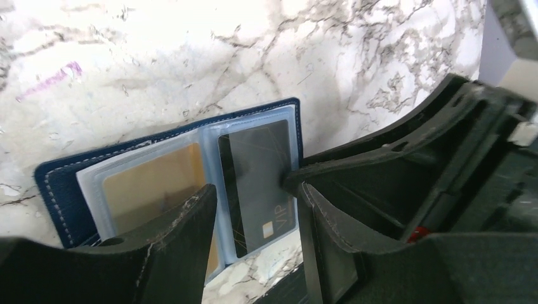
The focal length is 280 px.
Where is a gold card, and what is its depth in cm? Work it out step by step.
Position in the image: (153, 186)
Opposite edges: (109, 207), (203, 170)
Span in the image = √((203 - 109)² + (207 - 170)²) = 101 px
Physical span ≈ 5.1 cm
Distance = focal length × physical span / span in the image = 280 × 5.1 / 101 = 14.1 cm
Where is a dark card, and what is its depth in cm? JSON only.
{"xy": [252, 148], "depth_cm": 17.3}
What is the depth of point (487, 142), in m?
0.116
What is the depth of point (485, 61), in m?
0.466
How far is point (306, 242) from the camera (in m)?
0.124
